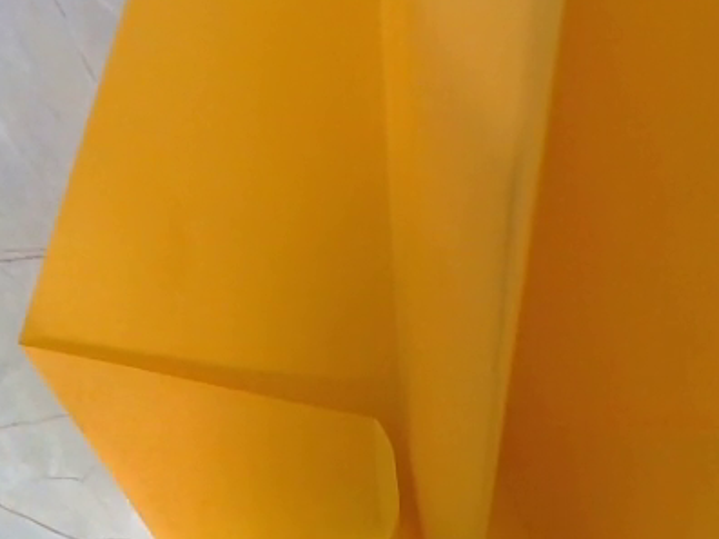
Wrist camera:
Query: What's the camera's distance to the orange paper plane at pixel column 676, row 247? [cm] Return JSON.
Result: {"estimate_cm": 9}
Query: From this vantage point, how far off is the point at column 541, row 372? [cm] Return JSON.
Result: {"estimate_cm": 10}
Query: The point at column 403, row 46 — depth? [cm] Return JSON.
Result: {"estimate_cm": 10}
